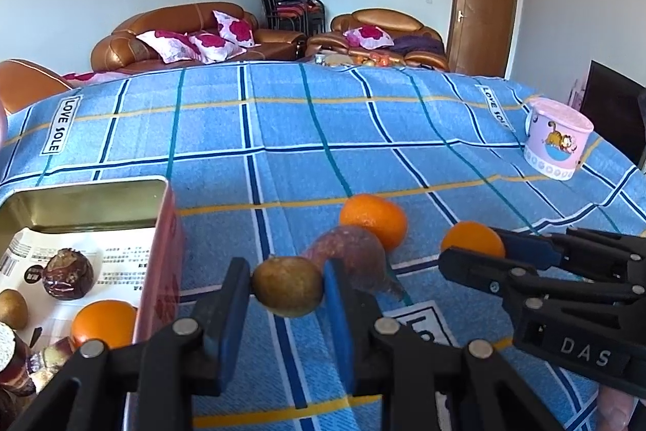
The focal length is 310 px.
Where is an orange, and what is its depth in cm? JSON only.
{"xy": [382, 217], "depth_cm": 18.8}
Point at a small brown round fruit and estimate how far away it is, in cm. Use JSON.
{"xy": [288, 285], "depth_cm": 11.1}
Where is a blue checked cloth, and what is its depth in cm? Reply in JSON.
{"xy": [262, 150], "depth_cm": 30.1}
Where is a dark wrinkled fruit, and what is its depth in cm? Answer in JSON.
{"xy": [68, 273], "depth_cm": 15.2}
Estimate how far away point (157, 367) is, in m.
0.060
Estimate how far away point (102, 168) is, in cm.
27.7
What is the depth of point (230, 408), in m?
0.120
